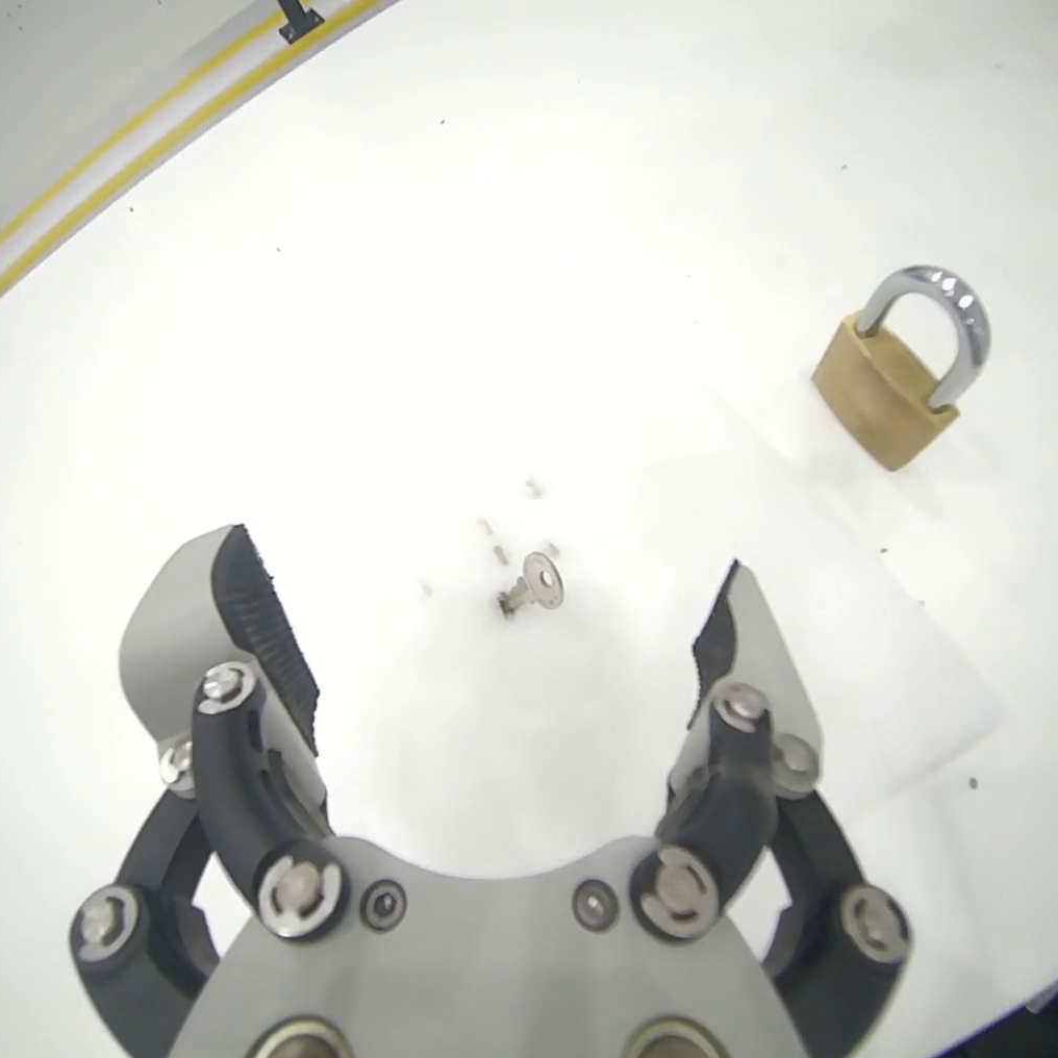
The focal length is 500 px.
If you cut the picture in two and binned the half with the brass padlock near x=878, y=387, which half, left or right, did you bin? right
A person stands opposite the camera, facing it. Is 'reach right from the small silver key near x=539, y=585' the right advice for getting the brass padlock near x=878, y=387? no
